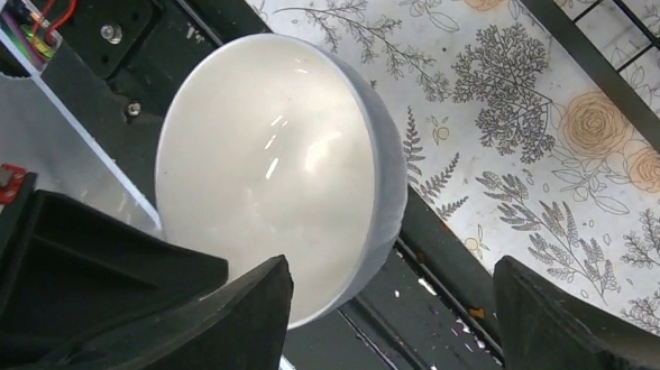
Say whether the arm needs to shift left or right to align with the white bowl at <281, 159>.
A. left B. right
A. left

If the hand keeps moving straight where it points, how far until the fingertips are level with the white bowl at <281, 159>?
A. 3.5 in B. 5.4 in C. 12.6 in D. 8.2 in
A. 3.5 in

